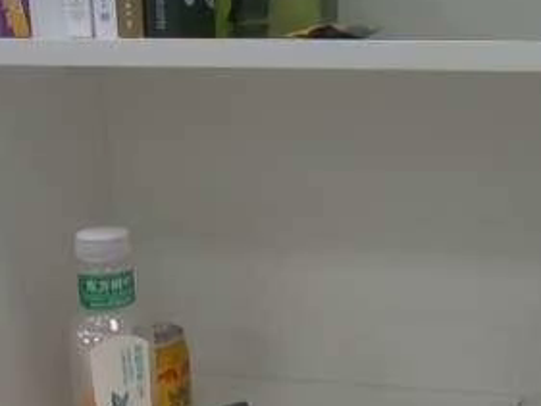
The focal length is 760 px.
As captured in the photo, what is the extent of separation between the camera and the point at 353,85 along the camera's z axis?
0.719 meters

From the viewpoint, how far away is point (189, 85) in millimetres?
768

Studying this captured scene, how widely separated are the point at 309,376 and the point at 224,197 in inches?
8.11

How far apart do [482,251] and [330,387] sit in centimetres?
21.2

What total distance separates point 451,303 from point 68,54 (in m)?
0.417

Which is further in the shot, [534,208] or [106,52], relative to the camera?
[534,208]

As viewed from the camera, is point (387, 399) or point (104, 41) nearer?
point (104, 41)

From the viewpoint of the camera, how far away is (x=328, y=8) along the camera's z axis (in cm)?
60.1

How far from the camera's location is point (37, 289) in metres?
0.694

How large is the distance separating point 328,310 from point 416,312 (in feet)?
0.299

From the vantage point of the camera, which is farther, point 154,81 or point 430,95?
point 154,81

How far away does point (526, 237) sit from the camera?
0.698 m

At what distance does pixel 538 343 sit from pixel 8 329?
0.480 m

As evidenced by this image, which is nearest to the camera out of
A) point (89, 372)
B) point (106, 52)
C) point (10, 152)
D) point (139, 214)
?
point (106, 52)

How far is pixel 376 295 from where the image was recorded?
2.470 feet

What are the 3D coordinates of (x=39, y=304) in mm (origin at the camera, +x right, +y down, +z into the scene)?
(-200, 91, 697)

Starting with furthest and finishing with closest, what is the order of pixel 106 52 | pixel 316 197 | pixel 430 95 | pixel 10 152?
pixel 316 197 > pixel 430 95 > pixel 10 152 > pixel 106 52

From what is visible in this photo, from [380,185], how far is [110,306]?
28.0 centimetres

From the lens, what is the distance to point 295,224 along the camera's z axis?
76.4 cm

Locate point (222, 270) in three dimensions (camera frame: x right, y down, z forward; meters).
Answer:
(-0.048, 0.070, 0.798)

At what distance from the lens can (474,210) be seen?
0.708 metres

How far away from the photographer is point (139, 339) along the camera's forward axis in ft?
1.954

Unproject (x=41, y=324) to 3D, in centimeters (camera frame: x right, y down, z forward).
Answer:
(-19.9, 10.8, 70.1)
